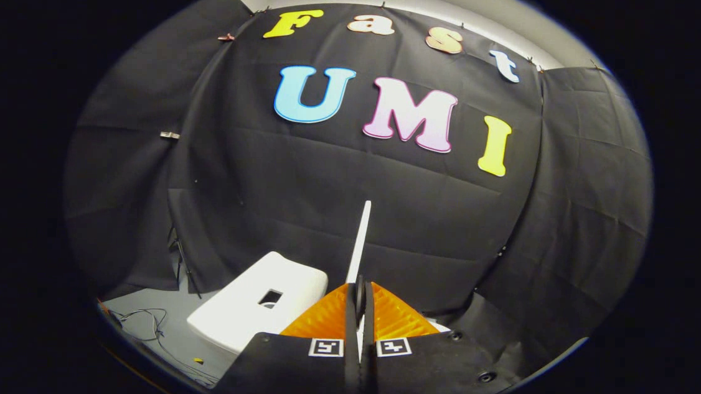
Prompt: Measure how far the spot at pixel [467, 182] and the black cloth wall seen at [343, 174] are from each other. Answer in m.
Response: 0.528 metres

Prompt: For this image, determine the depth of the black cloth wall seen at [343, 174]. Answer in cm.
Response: 80.2 centimetres

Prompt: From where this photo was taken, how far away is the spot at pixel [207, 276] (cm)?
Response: 99.2 centimetres

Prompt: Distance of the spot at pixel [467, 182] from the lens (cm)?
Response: 76.6 centimetres

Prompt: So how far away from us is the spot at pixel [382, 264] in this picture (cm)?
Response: 83.8 centimetres

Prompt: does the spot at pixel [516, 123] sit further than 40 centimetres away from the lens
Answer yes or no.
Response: yes

